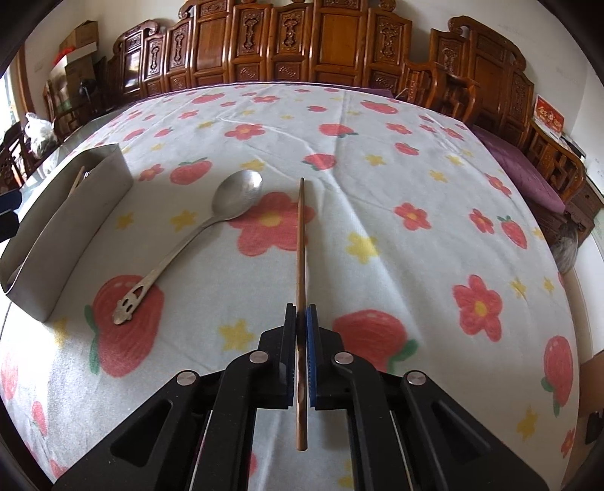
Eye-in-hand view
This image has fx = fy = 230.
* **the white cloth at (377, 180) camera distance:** 8.5in.
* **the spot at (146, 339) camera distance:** 4.6in.
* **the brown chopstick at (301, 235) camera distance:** 6.5in.
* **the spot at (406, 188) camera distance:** 8.4in.
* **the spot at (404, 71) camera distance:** 29.9in.
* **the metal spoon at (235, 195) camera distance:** 7.1in.
